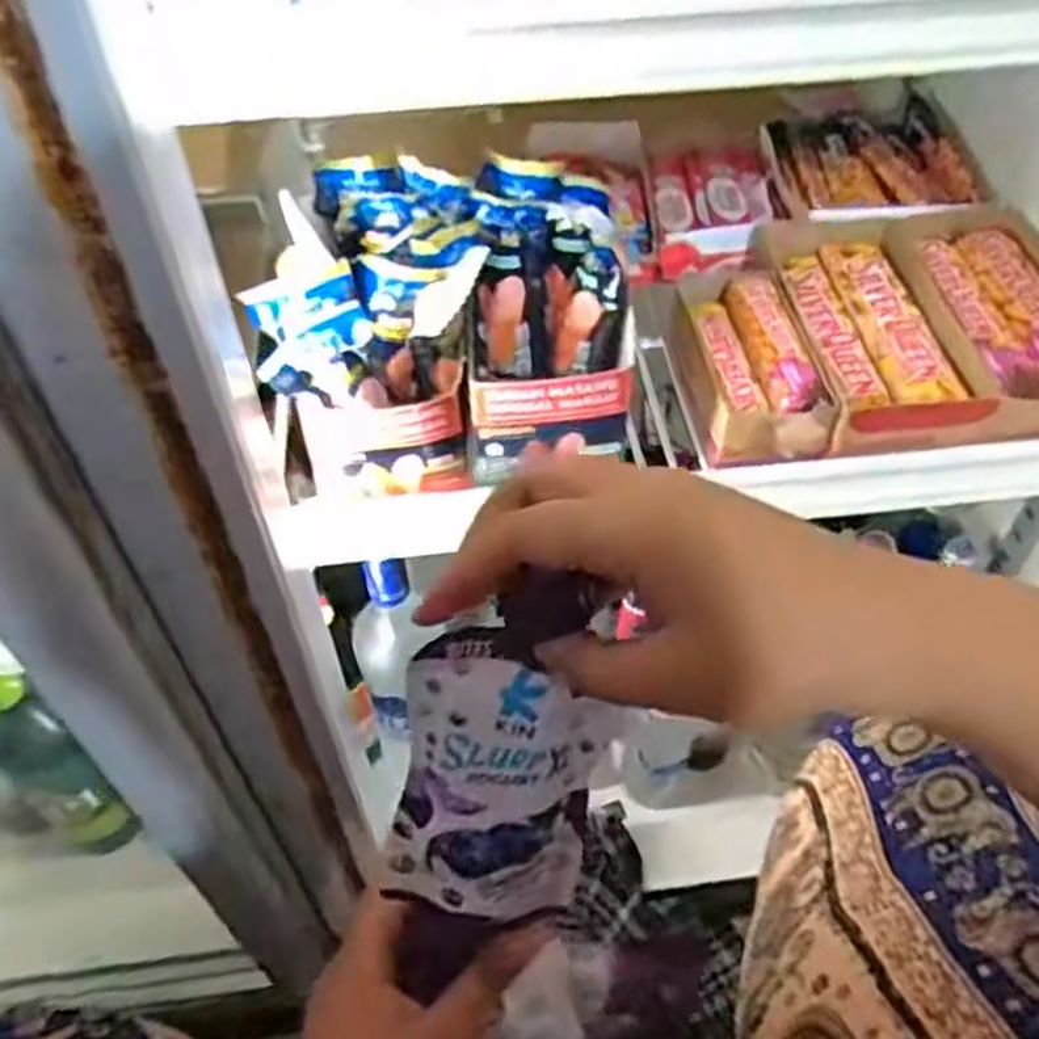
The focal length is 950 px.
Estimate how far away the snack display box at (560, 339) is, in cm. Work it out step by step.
Edge pixels: (499, 155), (493, 483)
Actual span ≈ 19.2 cm
Span in the image = √((499 − 493)² + (483 − 155)²) = 328 px
Depth = focal length × actual span / span in the image = 950 × 19.2 / 328 = 55.6 cm
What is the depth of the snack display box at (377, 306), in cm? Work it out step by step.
Edge pixels: (366, 155), (366, 497)
Actual span ≈ 19.8 cm
Span in the image = 497 − 155 = 342 px
Depth = focal length × actual span / span in the image = 950 × 19.8 / 342 = 55.0 cm
